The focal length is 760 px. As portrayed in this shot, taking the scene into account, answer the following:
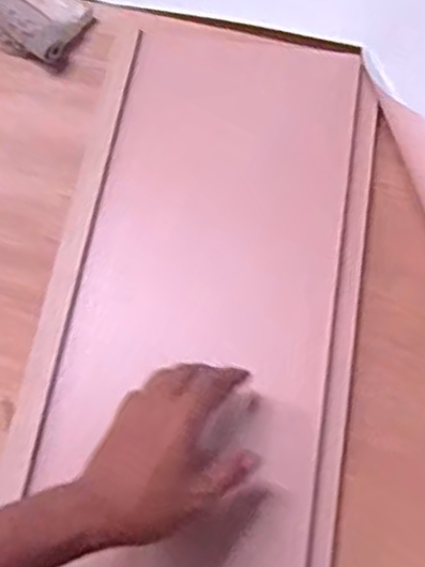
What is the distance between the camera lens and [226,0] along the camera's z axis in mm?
923

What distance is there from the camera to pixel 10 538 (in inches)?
19.05

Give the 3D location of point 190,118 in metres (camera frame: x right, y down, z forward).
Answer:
(-0.022, -0.165, 0.744)

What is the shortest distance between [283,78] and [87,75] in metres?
0.207

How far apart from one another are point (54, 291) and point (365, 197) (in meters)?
0.300

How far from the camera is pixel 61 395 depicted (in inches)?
25.08

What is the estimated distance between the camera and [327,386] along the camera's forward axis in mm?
643

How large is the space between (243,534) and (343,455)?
102mm

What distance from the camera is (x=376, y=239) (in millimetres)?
709

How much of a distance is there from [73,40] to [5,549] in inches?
21.16

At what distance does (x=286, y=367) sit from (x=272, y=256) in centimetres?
10.4

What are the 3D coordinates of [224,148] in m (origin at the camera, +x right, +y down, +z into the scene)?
(0.012, -0.133, 0.732)

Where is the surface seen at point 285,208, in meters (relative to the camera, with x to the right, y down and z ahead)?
(0.068, -0.071, 0.703)

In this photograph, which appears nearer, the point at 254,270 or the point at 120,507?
the point at 120,507

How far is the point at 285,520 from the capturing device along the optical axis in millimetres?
597

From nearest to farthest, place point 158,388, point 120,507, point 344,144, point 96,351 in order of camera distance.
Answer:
1. point 120,507
2. point 158,388
3. point 96,351
4. point 344,144

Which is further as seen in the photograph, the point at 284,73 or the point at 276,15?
the point at 276,15

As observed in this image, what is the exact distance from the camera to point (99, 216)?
0.700m

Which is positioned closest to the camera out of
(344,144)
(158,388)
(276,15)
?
(158,388)

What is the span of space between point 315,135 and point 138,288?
0.228 metres

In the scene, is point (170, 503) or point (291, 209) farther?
point (291, 209)

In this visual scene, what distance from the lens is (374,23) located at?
0.938m

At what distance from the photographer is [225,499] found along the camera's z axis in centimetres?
60.4
